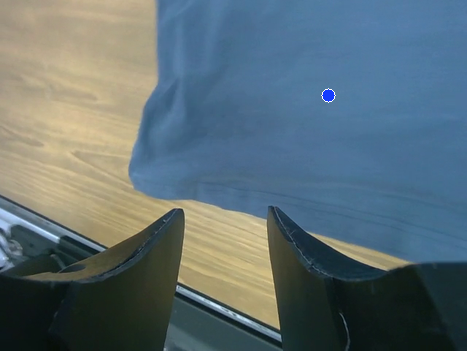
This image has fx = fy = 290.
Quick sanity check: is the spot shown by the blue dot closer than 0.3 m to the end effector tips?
Yes.
